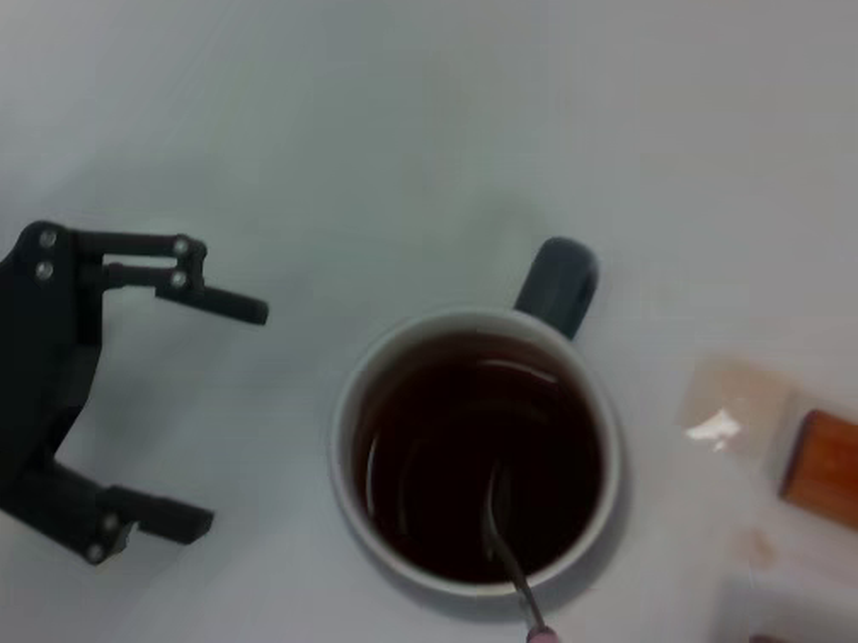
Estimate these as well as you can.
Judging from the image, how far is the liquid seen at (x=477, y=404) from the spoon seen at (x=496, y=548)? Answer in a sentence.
The distance is about 4.9 centimeters.

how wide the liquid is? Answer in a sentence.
That'd be about 8.4 centimeters.

